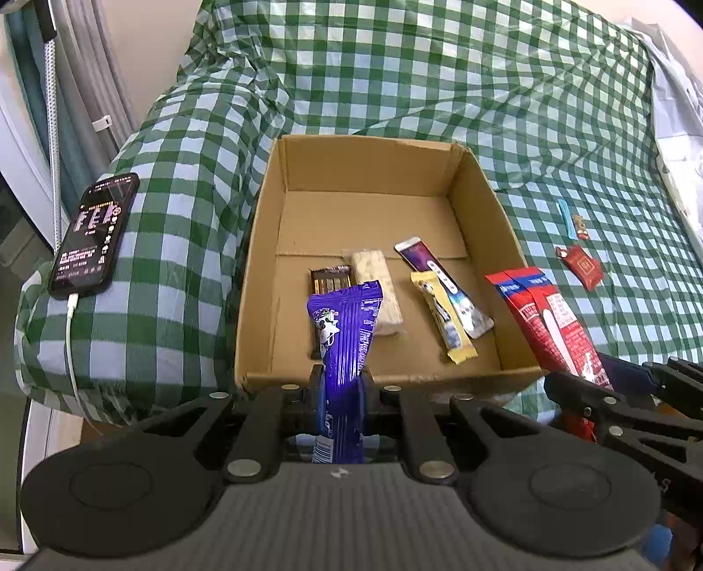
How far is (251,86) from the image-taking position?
51.2cm

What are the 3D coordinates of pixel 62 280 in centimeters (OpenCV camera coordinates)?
(-24.9, -1.2, 21.3)

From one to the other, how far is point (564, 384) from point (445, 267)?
0.29 metres

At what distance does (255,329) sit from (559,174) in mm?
705

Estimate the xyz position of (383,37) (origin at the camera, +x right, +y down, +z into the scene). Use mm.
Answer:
(84, -513, 503)

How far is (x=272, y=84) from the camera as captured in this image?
21.20 inches

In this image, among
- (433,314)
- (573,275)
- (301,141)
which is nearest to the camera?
(433,314)

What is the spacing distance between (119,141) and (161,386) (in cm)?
76.7

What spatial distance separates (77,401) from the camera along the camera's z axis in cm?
19.4

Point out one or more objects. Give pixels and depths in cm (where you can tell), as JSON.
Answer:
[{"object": "dark chocolate bar", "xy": [327, 278], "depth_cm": 37.7}, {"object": "purple snack packet", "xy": [345, 334], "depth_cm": 14.2}, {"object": "open cardboard box", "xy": [259, 245], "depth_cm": 32.1}, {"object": "black phone", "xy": [95, 235], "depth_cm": 24.1}, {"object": "red packet", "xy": [549, 319], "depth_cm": 17.0}, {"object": "pale bar", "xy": [382, 311]}]

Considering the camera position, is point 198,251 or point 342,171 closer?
point 198,251

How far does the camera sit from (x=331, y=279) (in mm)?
377

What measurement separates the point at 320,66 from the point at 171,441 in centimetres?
68.5

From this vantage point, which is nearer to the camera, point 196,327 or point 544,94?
point 196,327

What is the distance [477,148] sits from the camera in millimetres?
572

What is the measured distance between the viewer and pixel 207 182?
346 millimetres

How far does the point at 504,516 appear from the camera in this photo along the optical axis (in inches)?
1.62

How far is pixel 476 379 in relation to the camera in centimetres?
23.6
